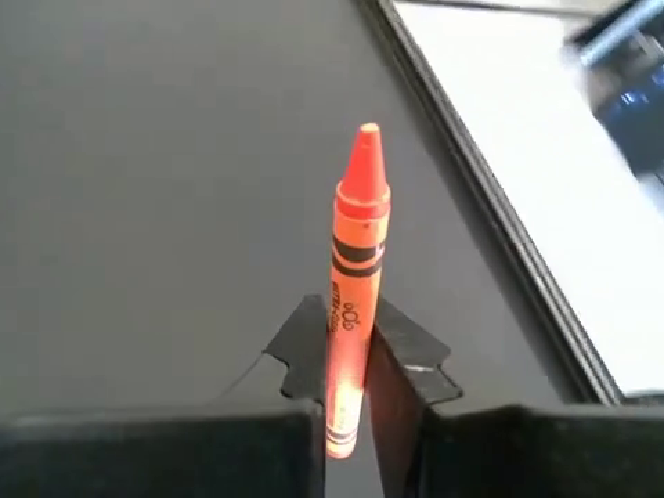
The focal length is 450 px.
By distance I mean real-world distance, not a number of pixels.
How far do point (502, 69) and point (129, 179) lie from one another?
2.31 meters

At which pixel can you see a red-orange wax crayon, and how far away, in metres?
[356, 278], 0.085 metres

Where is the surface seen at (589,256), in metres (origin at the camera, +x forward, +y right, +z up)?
(1.985, 1.092, -0.032)

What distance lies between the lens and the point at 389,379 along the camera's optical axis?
0.08m

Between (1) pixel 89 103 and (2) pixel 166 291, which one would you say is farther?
(1) pixel 89 103

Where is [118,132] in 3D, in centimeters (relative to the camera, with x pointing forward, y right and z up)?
(31.0, -15.2, 8.3)

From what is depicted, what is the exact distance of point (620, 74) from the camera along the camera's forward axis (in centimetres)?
261.0

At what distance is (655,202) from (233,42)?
8.732 feet

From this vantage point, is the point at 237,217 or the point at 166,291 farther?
the point at 237,217

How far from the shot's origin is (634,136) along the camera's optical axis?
2.59 meters

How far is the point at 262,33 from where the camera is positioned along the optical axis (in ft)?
1.37

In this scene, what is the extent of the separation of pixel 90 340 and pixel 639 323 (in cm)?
222.3

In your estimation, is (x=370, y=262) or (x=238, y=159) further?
(x=238, y=159)

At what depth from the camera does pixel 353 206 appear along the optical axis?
0.08 meters

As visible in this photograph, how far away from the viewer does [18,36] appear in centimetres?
30.6

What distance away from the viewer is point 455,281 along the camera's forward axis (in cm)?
39.1

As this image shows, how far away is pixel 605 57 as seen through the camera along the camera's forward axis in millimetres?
2642

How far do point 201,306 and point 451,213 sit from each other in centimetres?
24.8
